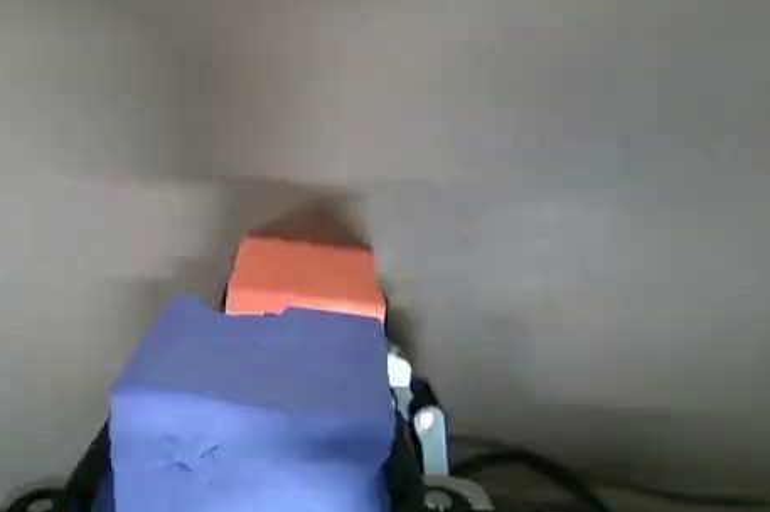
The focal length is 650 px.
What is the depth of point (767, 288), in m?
0.290
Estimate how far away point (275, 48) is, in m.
0.270
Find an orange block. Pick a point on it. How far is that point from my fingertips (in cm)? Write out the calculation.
Where the fingertips would meet: pixel (259, 433), depth ≈ 15.6 cm
Orange block: pixel (280, 273), depth ≈ 25.5 cm
Ahead = object depth - fingertip depth = 25.5 - 15.6 = 9.9 cm
Right of the fingertips ≈ 0.3 cm
Down from the fingertips ≈ -2.8 cm
Straight-line distance = sqrt(ahead^2 + right^2 + down^2) = sqrt(9.9^2 + 0.3^2 + (-2.8)^2) = 10.3 cm
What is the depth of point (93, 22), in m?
0.271
